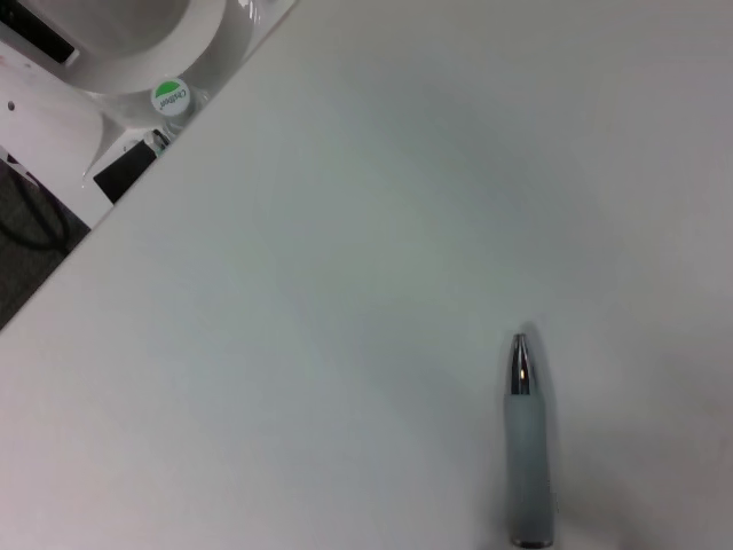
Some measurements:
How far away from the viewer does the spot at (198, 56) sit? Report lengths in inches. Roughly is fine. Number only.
23
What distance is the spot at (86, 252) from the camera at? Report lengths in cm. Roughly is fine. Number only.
20
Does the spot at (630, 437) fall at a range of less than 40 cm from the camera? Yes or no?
yes
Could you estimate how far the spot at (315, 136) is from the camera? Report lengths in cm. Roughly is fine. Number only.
20
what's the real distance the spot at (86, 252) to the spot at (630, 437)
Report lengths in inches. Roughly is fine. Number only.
6
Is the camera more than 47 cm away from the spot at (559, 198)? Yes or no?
no
